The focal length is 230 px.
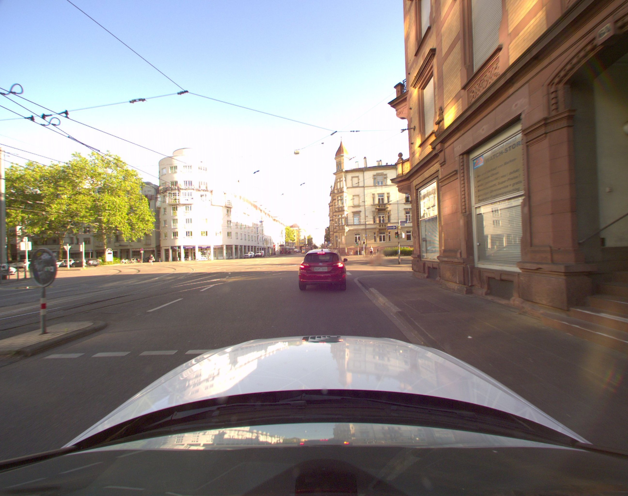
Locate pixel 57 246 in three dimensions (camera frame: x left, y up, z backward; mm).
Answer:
(67133, -59, -60342)

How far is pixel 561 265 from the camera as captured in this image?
3.84 m

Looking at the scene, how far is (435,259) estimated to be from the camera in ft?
29.6

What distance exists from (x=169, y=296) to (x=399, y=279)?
28.5 ft

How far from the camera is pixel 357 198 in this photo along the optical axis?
49.4 m

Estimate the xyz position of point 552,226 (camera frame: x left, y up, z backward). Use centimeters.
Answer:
(-409, 35, -411)

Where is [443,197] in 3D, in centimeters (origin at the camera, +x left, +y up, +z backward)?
(-405, 158, -759)

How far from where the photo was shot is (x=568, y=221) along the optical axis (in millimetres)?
3977

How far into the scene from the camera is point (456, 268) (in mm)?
6891

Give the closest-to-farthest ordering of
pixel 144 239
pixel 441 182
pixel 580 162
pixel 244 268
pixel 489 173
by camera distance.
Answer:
pixel 580 162 → pixel 489 173 → pixel 441 182 → pixel 244 268 → pixel 144 239

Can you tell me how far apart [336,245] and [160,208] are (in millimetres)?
40986

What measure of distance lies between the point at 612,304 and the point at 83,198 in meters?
60.0

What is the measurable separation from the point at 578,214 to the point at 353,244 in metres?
45.5

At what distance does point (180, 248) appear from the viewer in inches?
2009

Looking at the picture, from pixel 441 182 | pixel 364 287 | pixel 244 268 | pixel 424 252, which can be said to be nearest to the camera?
pixel 441 182

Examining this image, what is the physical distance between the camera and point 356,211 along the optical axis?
4917cm

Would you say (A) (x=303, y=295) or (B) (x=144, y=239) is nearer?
(A) (x=303, y=295)

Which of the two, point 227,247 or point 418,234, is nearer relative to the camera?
point 418,234

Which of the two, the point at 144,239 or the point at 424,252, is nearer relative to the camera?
the point at 424,252

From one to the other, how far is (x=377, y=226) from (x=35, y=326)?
153 feet

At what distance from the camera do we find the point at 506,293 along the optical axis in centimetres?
550

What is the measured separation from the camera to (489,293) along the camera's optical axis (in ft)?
19.8

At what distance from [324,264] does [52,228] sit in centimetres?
7137
